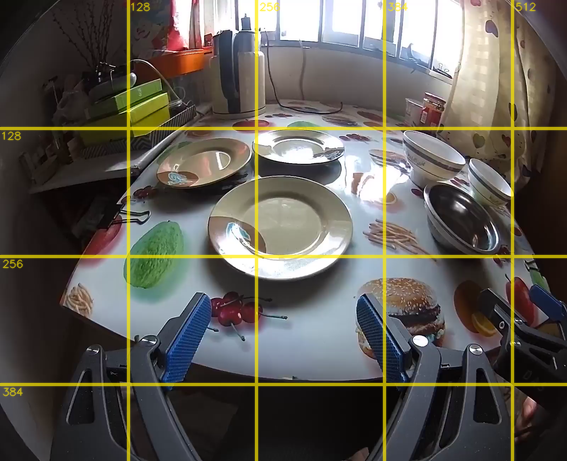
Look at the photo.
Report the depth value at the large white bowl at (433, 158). 228 mm.
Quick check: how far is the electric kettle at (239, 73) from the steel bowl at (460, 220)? 526 mm.
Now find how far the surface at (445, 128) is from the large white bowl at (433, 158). 555 mm.
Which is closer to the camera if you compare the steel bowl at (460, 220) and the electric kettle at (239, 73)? The steel bowl.
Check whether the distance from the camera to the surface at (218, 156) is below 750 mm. Yep.
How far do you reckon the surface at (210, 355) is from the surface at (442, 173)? 348 mm.
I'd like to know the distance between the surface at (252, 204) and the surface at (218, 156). 136 mm.
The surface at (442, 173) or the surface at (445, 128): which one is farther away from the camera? The surface at (445, 128).
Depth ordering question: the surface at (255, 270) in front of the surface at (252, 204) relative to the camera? Yep.
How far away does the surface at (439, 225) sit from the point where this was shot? 185 mm.
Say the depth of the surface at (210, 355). 142 mm.
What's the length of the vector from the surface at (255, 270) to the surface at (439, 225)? 193 mm.
